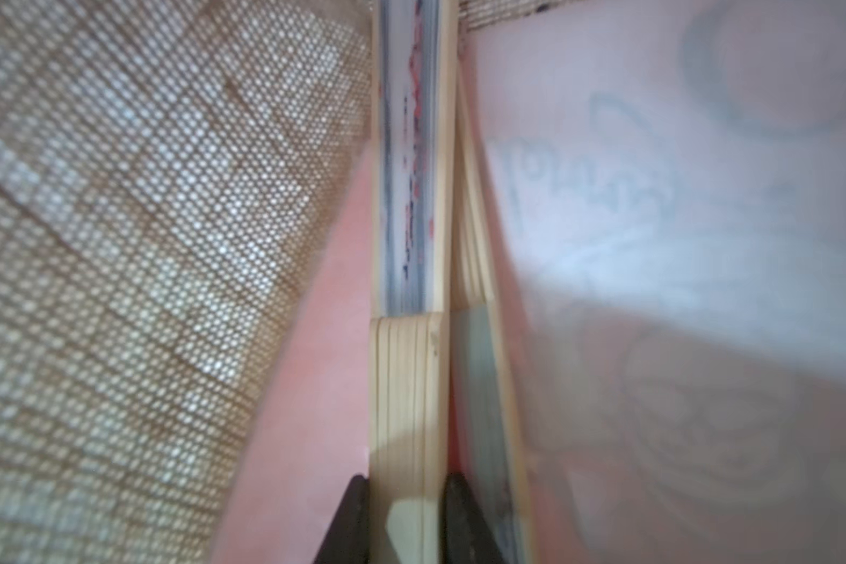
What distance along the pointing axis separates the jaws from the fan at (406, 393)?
1.5 centimetres
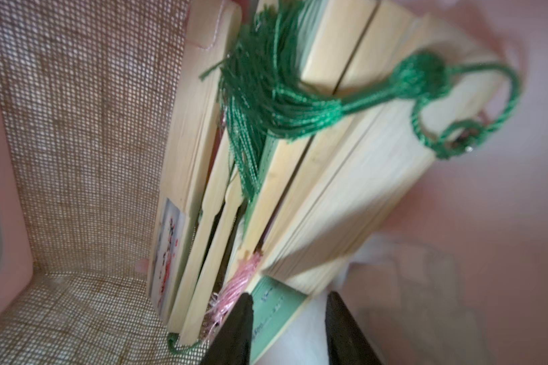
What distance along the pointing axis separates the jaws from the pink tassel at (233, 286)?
1.6 centimetres
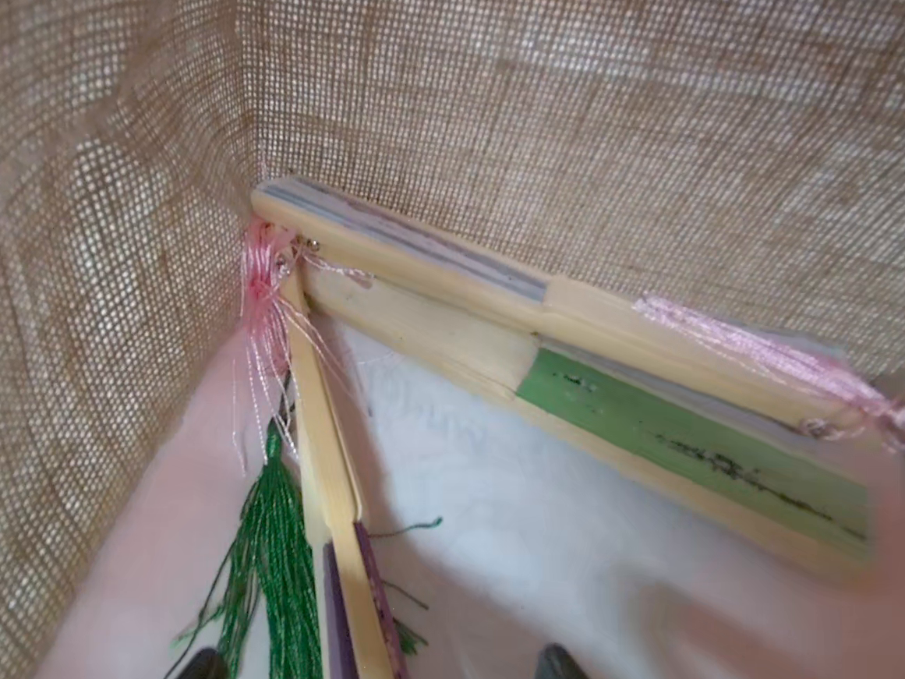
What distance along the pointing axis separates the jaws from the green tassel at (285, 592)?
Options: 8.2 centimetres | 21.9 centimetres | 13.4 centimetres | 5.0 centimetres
5.0 centimetres
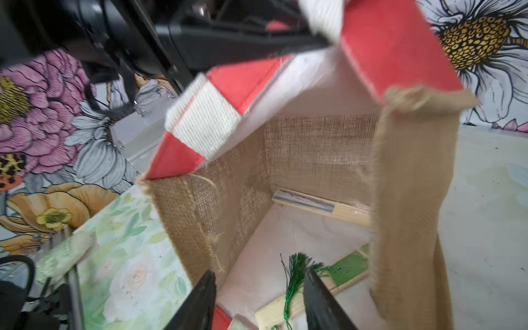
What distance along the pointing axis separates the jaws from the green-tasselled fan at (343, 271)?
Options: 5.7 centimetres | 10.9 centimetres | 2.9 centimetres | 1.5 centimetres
10.9 centimetres
